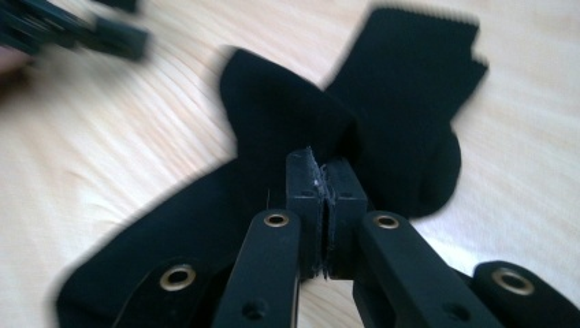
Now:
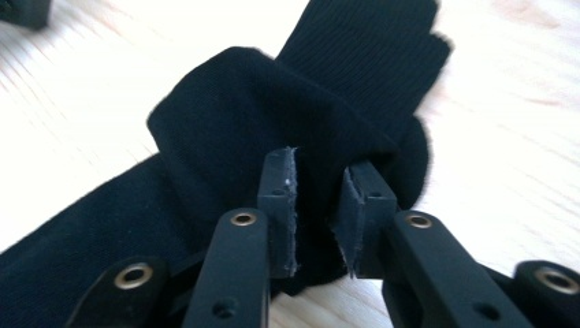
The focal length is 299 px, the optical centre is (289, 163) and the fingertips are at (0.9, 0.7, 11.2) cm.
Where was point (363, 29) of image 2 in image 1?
[404, 51]
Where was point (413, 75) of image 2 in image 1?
[449, 91]
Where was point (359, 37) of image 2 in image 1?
[400, 58]
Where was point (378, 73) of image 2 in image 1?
[416, 89]
